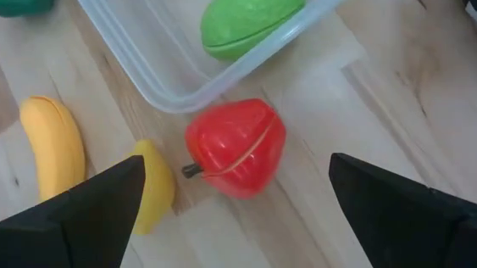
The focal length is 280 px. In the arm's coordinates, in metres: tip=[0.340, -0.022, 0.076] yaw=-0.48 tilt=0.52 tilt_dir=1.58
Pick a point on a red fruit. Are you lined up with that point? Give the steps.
Red fruit: at (235, 146)
Spot straight below the gripper: (252, 158)
Error right in the image: about -0.009 m
Error up in the image: about 0.007 m
Image right, in the arm's axes = (cos(yaw), sin(yaw)) = (cos(-0.48), sin(-0.48)) = (0.887, -0.462)
Image up, in the arm's axes = (-sin(yaw), cos(yaw)) = (0.462, 0.887)
Move = error right * image right + error up * image up = -0.009 * (0.887, -0.462) + 0.007 * (0.462, 0.887) = (-0.005, 0.010) m
Target = tip + move = (0.340, -0.022) + (-0.005, 0.010) = (0.335, -0.012) m
Length of the move = sqrt((-0.005)^2 + 0.010^2) = 0.011 m
Lined up (within 0.02 m)? 0.011 < 0.02, so yes
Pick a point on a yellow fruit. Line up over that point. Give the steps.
Yellow fruit: at (154, 185)
Spot straight below the gripper: (252, 158)
Error right in the image: about -0.065 m
Error up in the image: about -0.019 m
Image right, in the arm's axes = (cos(yaw), sin(yaw)) = (cos(-0.48), sin(-0.48)) = (0.887, -0.462)
Image up, in the arm's axes = (-sin(yaw), cos(yaw)) = (0.462, 0.887)
Move = error right * image right + error up * image up = -0.065 * (0.887, -0.462) + (-0.019) * (0.462, 0.887) = (-0.066, 0.013) m
Target = tip + move = (0.340, -0.022) + (-0.066, 0.013) = (0.274, -0.009) m
Length of the move = sqrt((-0.066)^2 + 0.013^2) = 0.067 m
Lined up to begin with (within 0.02 m)? 0.067 >= 0.02, so no
